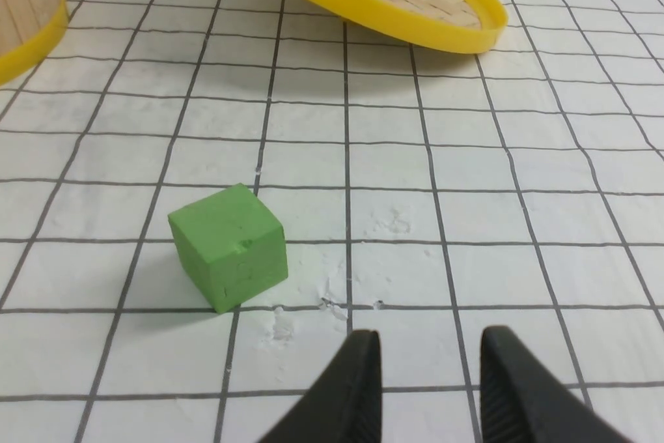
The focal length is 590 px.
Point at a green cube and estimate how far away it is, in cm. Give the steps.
Location: (229, 240)
Endpoints: (207, 196), (256, 294)
Size in the image = sqrt((256 - 207)^2 + (294 - 196)^2) = 110 px
True size: about 4.6 cm
Depth = focal length * true size / size in the image = 590 * 4.6 / 110 = 24.7 cm
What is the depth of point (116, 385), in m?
0.223
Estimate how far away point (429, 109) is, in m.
0.375
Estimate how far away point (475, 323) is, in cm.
25.8
